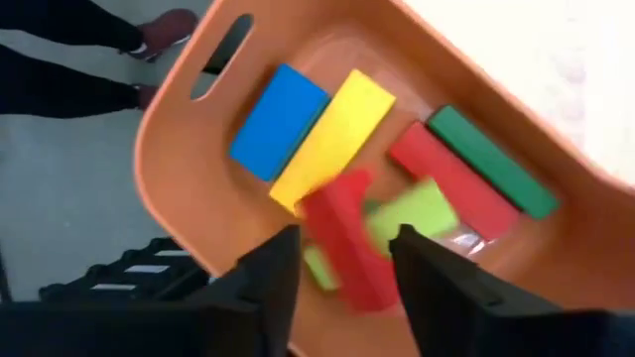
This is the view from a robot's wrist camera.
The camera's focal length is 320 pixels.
**Question:** What is the distance that the fingertips are from the orange tray seen at x=178, y=170?
**Answer:** It's 100 mm.

